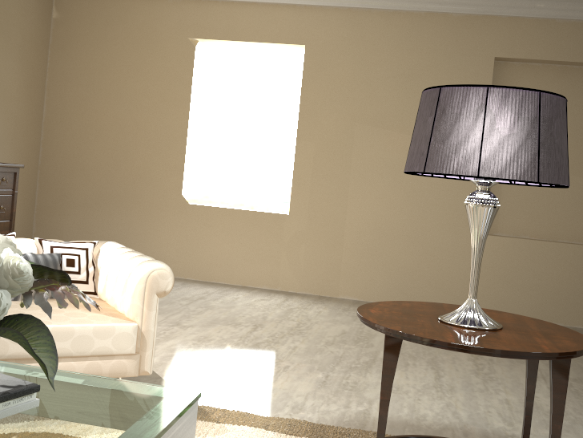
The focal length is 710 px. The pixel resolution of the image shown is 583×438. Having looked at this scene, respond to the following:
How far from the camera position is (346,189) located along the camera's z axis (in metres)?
5.53

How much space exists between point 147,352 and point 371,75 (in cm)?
356

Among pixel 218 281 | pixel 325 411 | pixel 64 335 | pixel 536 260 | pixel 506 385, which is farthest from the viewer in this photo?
pixel 218 281

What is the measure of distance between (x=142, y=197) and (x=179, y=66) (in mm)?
1113

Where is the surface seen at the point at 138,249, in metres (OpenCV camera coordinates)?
(-1.26, 0.25, 5.82)

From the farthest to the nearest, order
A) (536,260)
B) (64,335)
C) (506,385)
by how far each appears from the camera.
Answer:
1. (536,260)
2. (506,385)
3. (64,335)

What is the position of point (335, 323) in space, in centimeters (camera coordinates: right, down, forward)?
(28, 66, 454)

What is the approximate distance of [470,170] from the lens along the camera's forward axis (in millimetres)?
1913

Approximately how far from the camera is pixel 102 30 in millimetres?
5790

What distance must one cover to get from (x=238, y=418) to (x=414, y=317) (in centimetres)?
81

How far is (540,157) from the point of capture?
1.91m

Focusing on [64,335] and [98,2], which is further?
[98,2]

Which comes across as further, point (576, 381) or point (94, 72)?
point (94, 72)

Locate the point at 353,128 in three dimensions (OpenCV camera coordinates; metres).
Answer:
(0.48, -0.70, 5.50)

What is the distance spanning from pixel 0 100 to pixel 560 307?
445 cm

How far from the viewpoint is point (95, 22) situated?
580 centimetres

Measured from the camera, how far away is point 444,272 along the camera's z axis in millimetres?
5437

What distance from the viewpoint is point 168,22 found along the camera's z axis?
570 cm

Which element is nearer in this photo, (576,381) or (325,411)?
(325,411)

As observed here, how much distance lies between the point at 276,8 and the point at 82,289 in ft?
11.4

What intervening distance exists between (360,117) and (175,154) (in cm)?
152

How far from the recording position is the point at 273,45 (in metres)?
5.66

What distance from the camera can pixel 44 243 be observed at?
274cm
